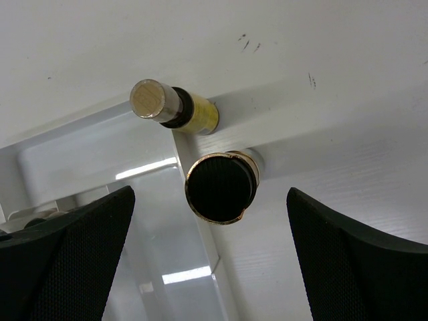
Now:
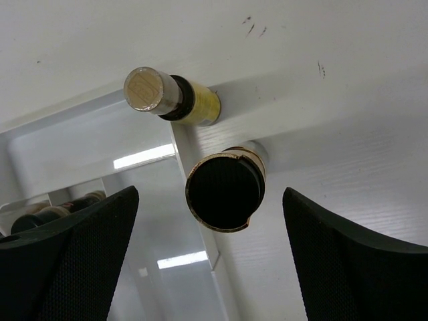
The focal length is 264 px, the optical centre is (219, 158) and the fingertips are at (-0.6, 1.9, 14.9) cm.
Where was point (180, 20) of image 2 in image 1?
[180, 38]
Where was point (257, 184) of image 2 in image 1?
[249, 181]
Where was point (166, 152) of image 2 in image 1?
[168, 160]
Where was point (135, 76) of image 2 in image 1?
[140, 87]
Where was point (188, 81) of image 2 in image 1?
[188, 93]
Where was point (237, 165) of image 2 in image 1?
[231, 164]
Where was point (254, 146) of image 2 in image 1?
[250, 152]
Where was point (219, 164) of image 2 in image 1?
[214, 163]
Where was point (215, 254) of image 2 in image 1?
[215, 258]
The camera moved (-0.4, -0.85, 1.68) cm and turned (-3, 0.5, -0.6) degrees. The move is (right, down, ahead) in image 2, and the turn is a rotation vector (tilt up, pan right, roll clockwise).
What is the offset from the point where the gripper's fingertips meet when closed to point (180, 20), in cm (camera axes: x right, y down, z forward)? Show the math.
Match in image 1: (180, 38)
Lens distortion: small
Corrected for the turn = (180, 38) rotated by (3, -0.5, 0.6) degrees = (178, 20)
Shift in x = 178 - 180 = -2 px, too small to triangulate
Depth ≈ 30.2 cm
Right of the camera ≈ -4.6 cm
Down from the camera ≈ -16.0 cm
From the fingertips = (right, down, depth) - fingertips = (-4.6, -16.0, 30.2) - (-0.6, 1.9, 14.9) = (-4.0, -17.9, 15.3) cm
If I closed now, would that point be between the fingertips? no
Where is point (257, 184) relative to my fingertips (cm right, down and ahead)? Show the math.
Match in image 1: (249, 181)
Lens distortion: small
Corrected for the turn = (249, 181) rotated by (3, -0.5, 0.6) degrees = (246, 167)
Shift in y = 167 - 184 = -17 px
Pixels from centre = 167 - 158 = 9 px
Depth = (focal length · move down - pixels from centre · move ahead) / shift = (264 · (-0.85) - 9 · 1.68) / (-17) = (-224.4 - 15.12) / (-17) = -239.52 / (-17) = 14.1 cm
Right of the camera = (x - centre x) · depth / focal length = (257 - 219) · 14.1 / 264 = 2.0 cm
Down from the camera = (y - centre y) · depth / focal length = (184 - 158) · 14.1 / 264 = 1.4 cm
From the fingertips = (right, down, depth) - fingertips = (2.0, 1.4, 14.1) - (-0.6, 1.9, 14.9) = (2.6, -0.5, -0.8) cm
If I closed now, would that point be between the fingertips? maybe
